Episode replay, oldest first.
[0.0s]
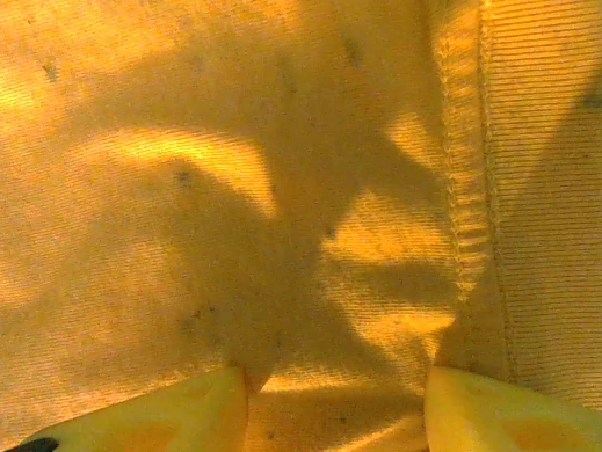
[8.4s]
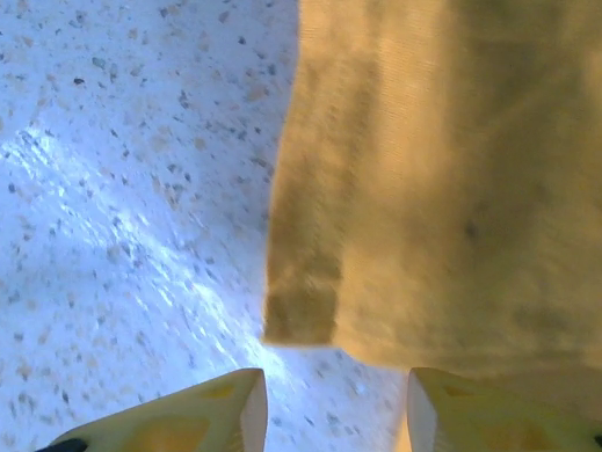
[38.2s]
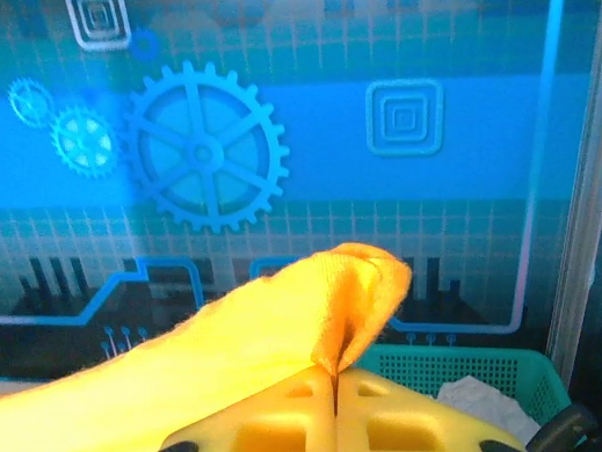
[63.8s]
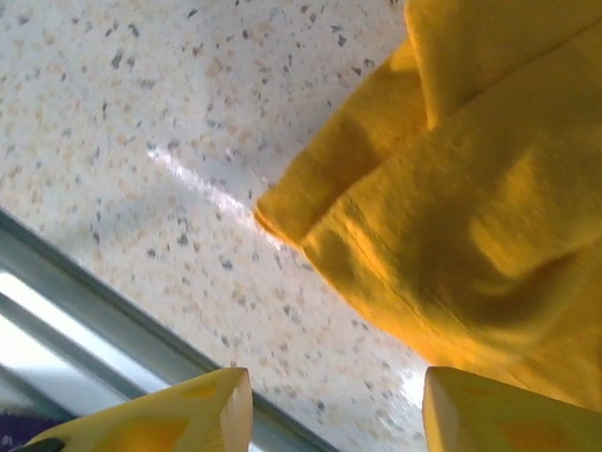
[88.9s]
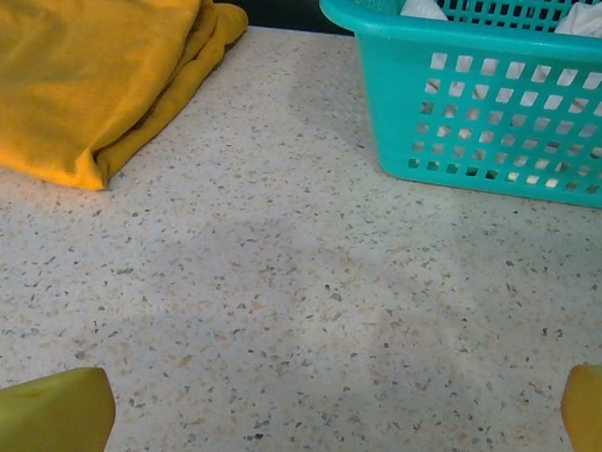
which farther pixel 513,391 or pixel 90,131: Pixel 90,131
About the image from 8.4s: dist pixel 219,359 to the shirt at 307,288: 4cm
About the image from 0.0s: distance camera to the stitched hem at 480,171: 8cm
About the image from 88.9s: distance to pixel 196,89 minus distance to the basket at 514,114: 13cm
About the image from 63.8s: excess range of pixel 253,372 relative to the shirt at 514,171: 6cm
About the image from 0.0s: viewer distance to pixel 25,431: 11cm
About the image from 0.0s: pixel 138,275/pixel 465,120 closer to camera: Pixel 465,120
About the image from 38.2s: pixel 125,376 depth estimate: 11cm
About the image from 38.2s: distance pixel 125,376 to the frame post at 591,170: 72cm
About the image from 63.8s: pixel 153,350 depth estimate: 16cm
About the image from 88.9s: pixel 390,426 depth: 17cm
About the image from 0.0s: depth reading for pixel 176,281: 10cm
